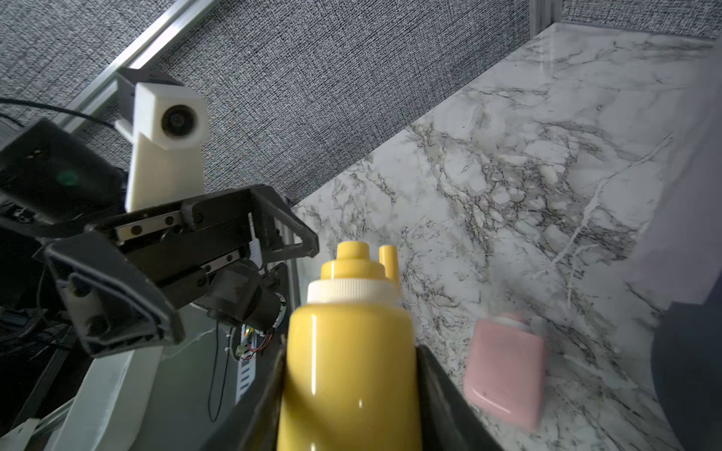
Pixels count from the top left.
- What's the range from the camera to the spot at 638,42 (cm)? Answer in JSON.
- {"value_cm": 40.4}
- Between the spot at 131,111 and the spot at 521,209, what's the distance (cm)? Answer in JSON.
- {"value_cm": 42.0}
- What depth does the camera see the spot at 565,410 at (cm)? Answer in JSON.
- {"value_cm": 22.7}
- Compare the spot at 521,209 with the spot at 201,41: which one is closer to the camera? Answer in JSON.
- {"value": "spot at 521,209"}
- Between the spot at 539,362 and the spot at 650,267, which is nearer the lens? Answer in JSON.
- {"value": "spot at 539,362"}
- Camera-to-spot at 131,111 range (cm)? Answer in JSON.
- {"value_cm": 14.9}
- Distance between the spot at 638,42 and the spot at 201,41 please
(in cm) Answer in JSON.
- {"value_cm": 74.8}
